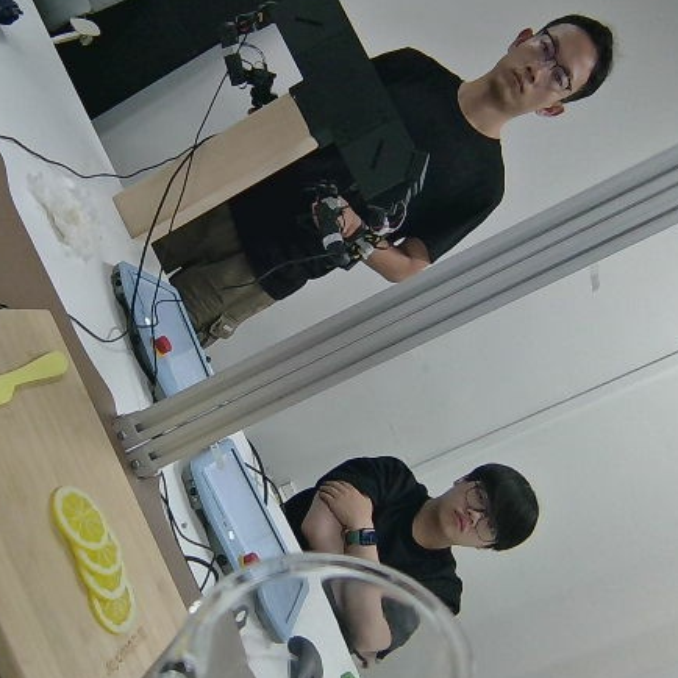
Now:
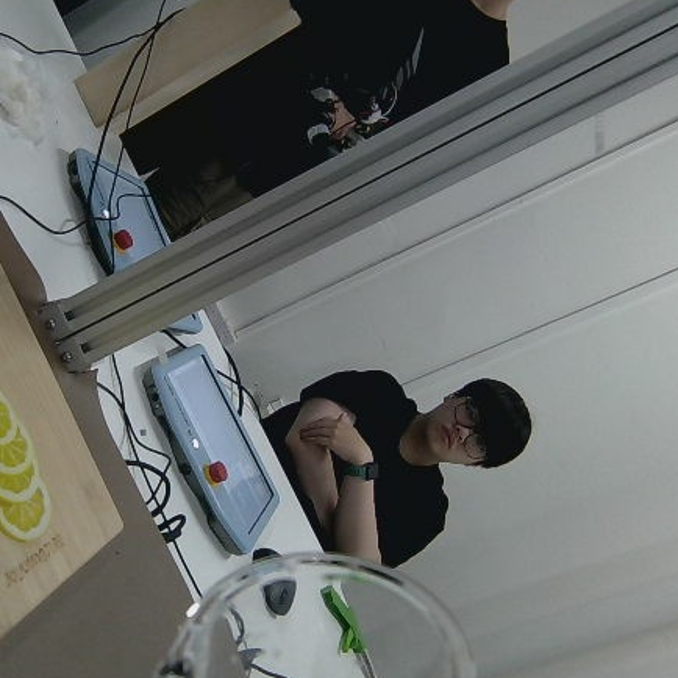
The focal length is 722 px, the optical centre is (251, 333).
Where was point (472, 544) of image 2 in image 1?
[484, 629]
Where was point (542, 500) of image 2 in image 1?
[552, 583]
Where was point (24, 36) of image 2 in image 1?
[72, 162]
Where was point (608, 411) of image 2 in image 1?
[612, 494]
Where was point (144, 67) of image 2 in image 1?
[182, 188]
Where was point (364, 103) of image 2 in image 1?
[376, 218]
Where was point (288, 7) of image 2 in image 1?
[307, 134]
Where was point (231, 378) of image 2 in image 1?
[256, 469]
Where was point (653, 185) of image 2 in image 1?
[642, 276]
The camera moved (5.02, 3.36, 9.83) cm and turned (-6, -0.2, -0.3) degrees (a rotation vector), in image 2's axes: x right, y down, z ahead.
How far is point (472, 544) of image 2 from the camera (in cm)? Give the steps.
In image 1: (484, 629)
Lens distortion: small
Corrected for the turn = (484, 629) rotated by (6, 0.2, 0.3) degrees = (477, 545)
Disparity in x = 477 - 472 = 5 px, too small to triangulate
Estimated depth: about 256.0 cm
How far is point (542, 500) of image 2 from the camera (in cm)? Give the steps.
In image 1: (552, 583)
Lens distortion: small
Corrected for the turn = (552, 583) rotated by (6, 0.2, 0.3) degrees = (545, 503)
Disparity in x = 545 - 542 = 3 px, too small to triangulate
Estimated depth: about 248.0 cm
